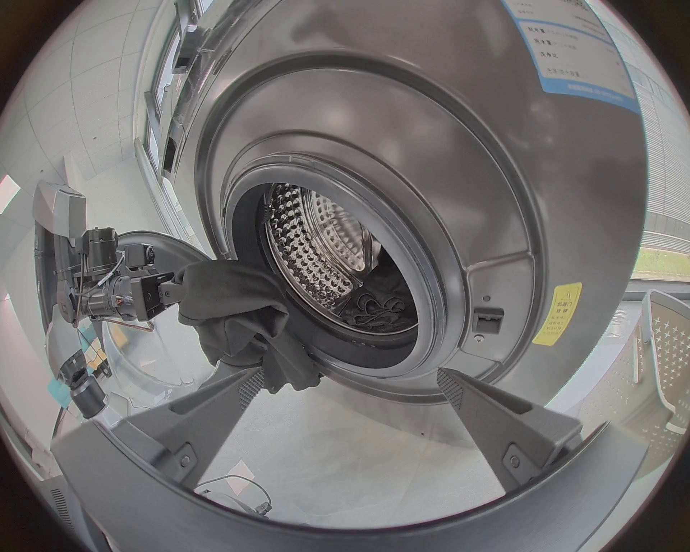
- What's the extra depth of the surface at 343,325 beyond the surface at 377,149?
a: 14.2 cm
b: 27.2 cm
c: 52.1 cm
- b
- Estimate the distance that separates the surface at 397,383 and the surface at 343,325.
a: 24.4 cm
b: 60.4 cm
c: 15.5 cm
d: 38.4 cm
- c
- Is the surface at 494,170 or is the surface at 278,399 the farther one from the camera?
a: the surface at 494,170
b: the surface at 278,399
- b
- need distance the surface at 278,399 to the surface at 377,149
a: 76.9 cm
b: 42.9 cm
- a
- Give the depth of the surface at 397,383 relative to the camera.
a: 24.4 cm
b: 38.3 cm
- a
- I'm trying to figure out if the surface at 325,277 or the surface at 269,157 is closer to the camera. Which?
a: the surface at 269,157
b: the surface at 325,277
- a
